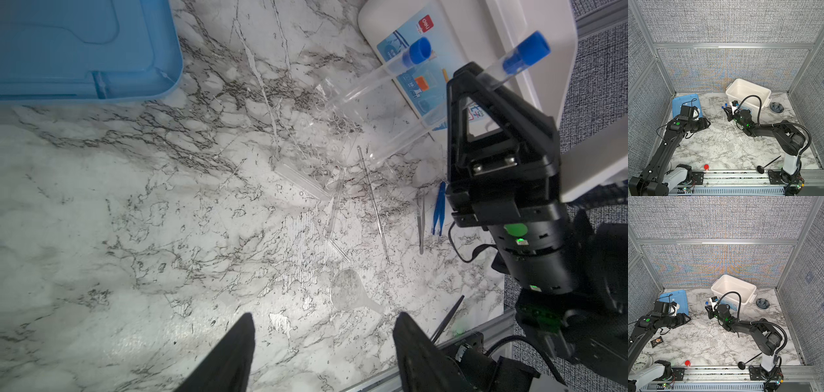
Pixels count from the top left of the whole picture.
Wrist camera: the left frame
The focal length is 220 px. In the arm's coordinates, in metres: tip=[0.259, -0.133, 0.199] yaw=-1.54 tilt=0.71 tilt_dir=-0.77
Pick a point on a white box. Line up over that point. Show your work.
White box: at (380, 20)
Spot straight below the gripper: (235, 248)
Gap right in the image ≈ 0.187 m
Gap up in the image ≈ 0.292 m
Image right, in the arm's axes = (cos(yaw), sin(yaw)) = (cos(-1.54), sin(-1.54)) = (0.031, -1.000)
Image up, in the arm's axes = (-sin(yaw), cos(yaw)) = (1.000, 0.031)
Move = gap right × image right + gap up × image up = 0.187 × (0.031, -1.000) + 0.292 × (1.000, 0.031) = (0.298, -0.178) m
Target = tip + move = (0.259, -0.133) + (0.298, -0.178) = (0.557, -0.311) m
Length of the move = √(0.298² + (-0.178)²) = 0.347 m
Lined up already (within 0.02 m)? 0.347 ≥ 0.02, so no
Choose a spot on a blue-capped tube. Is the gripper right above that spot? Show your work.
Blue-capped tube: at (527, 50)
Spot straight below the gripper: (235, 248)
Gap right in the image ≈ 0.129 m
Gap up in the image ≈ 0.137 m
Image right, in the arm's axes = (cos(yaw), sin(yaw)) = (cos(-1.54), sin(-1.54)) = (0.031, -1.000)
Image up, in the arm's axes = (-sin(yaw), cos(yaw)) = (1.000, 0.031)
Move = gap right × image right + gap up × image up = 0.129 × (0.031, -1.000) + 0.137 × (1.000, 0.031) = (0.141, -0.125) m
Target = tip + move = (0.259, -0.133) + (0.141, -0.125) = (0.400, -0.258) m
Length of the move = √(0.141² + (-0.125)²) = 0.188 m
Lined up (within 0.02 m)? 0.188 ≥ 0.02, so no
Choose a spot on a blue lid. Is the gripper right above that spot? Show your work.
Blue lid: at (85, 50)
Spot straight below the gripper: (235, 248)
Gap right in the image ≈ -0.122 m
Gap up in the image ≈ 0.173 m
Image right, in the arm's axes = (cos(yaw), sin(yaw)) = (cos(-1.54), sin(-1.54)) = (0.031, -1.000)
Image up, in the arm's axes = (-sin(yaw), cos(yaw)) = (1.000, 0.031)
Move = gap right × image right + gap up × image up = -0.122 × (0.031, -1.000) + 0.173 × (1.000, 0.031) = (0.169, 0.127) m
Target = tip + move = (0.259, -0.133) + (0.169, 0.127) = (0.428, -0.006) m
Length of the move = √(0.169² + 0.127²) = 0.211 m
Lined up (within 0.02 m)? 0.211 ≥ 0.02, so no
